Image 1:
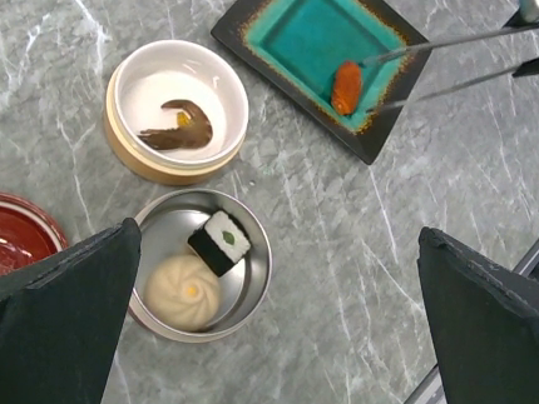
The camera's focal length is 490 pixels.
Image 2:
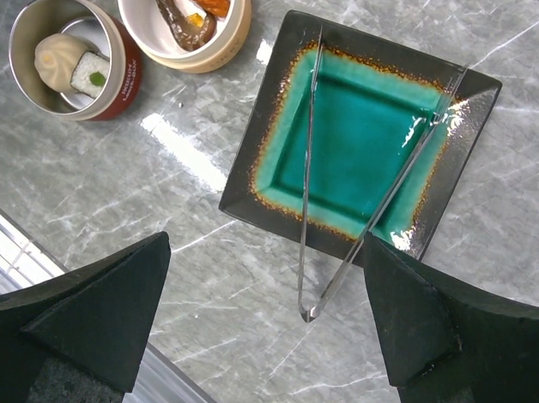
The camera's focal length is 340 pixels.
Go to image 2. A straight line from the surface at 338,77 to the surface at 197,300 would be 29 centimeters long.
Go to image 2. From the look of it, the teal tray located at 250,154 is 34 centimeters from the camera.
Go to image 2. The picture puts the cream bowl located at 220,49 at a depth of 30 centimeters.
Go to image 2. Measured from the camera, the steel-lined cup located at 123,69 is 33 centimeters away.
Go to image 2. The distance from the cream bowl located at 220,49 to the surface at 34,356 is 29 centimeters.
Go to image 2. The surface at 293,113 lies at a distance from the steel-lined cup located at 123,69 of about 17 centimeters.
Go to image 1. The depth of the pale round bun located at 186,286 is 37 centimeters.
